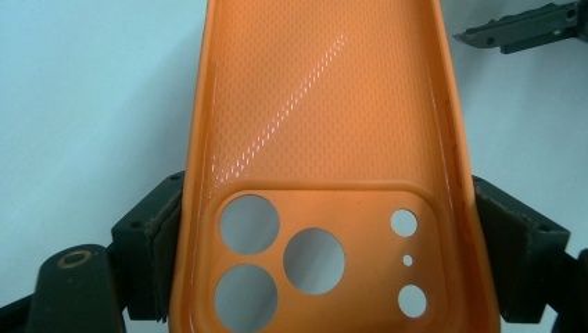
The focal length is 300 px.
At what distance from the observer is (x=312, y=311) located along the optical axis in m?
0.07

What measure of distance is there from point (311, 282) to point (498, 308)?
10.0 cm

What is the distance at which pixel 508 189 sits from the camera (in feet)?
0.58

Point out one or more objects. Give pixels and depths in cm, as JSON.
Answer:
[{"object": "orange case", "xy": [326, 131], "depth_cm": 8.6}]

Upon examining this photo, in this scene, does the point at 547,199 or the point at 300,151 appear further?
the point at 547,199

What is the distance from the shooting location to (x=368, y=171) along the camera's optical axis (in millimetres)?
82

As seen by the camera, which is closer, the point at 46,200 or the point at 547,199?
the point at 46,200

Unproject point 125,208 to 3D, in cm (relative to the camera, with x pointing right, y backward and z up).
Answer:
(-8.8, -15.7, -2.2)

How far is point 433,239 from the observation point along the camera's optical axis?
0.251 feet

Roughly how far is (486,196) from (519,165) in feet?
0.47

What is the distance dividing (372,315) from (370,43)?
79 millimetres

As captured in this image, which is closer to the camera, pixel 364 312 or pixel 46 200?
pixel 364 312

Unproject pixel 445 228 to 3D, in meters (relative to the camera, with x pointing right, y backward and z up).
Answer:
(0.039, -0.077, -0.016)

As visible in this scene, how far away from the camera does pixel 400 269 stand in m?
0.07

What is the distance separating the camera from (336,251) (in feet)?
0.53

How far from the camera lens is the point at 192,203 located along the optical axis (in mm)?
74

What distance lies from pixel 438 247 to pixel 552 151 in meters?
0.17

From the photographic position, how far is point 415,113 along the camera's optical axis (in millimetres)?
87
